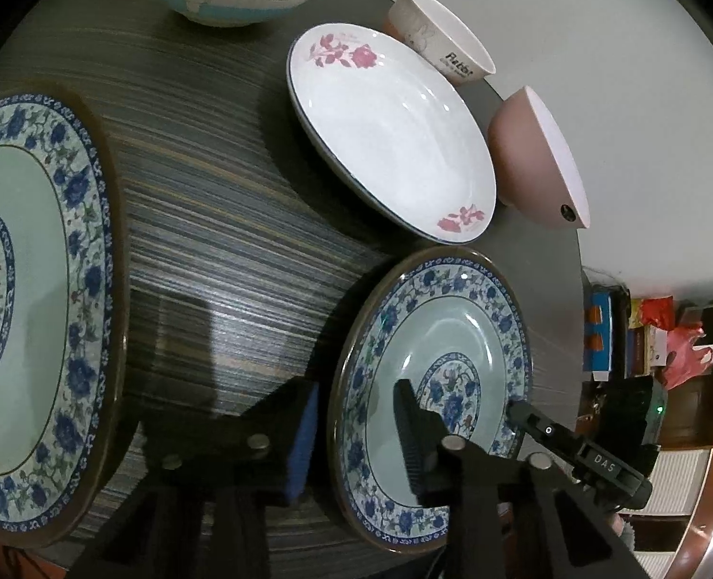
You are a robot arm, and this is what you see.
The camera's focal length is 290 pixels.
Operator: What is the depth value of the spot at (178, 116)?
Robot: 10.8 centimeters
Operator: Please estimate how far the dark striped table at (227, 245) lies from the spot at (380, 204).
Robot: 7.0 centimeters
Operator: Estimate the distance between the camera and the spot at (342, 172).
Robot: 12.0 centimeters
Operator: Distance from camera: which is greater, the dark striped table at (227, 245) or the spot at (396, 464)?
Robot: the spot at (396, 464)
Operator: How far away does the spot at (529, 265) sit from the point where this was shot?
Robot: 29.9 centimeters
